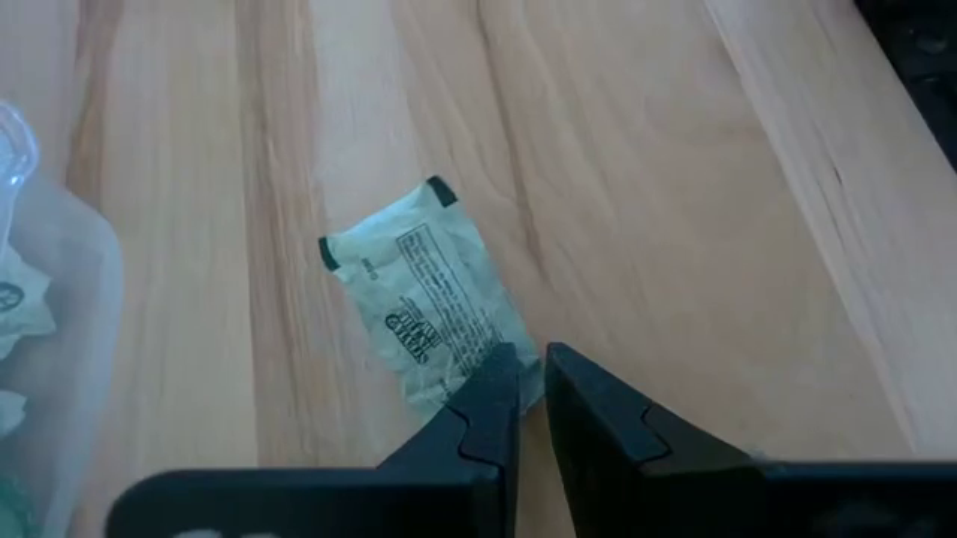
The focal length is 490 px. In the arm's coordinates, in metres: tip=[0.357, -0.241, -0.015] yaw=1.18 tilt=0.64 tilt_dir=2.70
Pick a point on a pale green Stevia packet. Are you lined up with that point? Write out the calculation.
Pale green Stevia packet: pixel (423, 293)
Going straight down, the gripper lands at: (527, 358)
Gap right in the picture: about -0.022 m
Gap up in the picture: about 0.012 m
Picture right, in the arm's axes = (cos(yaw), sin(yaw)) = (cos(1.18), sin(1.18)) = (0.381, 0.925)
Picture up, in the arm's axes = (-sin(yaw), cos(yaw)) = (-0.925, 0.381)
Move = gap right * picture right + gap up * picture up = -0.022 * (0.381, 0.925) + 0.012 * (-0.925, 0.381) = (-0.019, -0.016) m
Target = tip + move = (0.357, -0.241) + (-0.019, -0.016) = (0.338, -0.257) m
Length of the move = sqrt((-0.019)^2 + (-0.016)^2) = 0.025 m
Lined up (within 0.02 m)? 0.025 >= 0.02, so no
